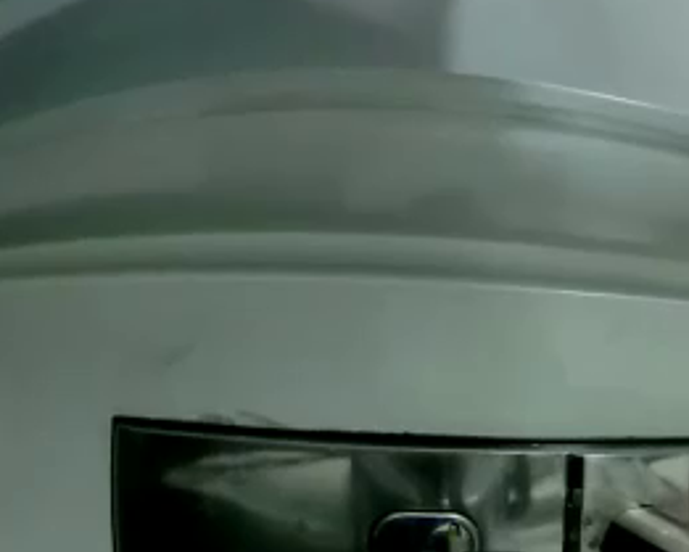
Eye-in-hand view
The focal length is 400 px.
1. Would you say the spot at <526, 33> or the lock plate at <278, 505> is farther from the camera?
the spot at <526, 33>
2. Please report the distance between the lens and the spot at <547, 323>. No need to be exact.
134 millimetres
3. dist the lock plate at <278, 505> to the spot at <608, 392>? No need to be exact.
126 millimetres
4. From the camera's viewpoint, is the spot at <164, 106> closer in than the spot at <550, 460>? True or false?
false
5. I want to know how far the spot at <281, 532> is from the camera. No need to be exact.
119 millimetres
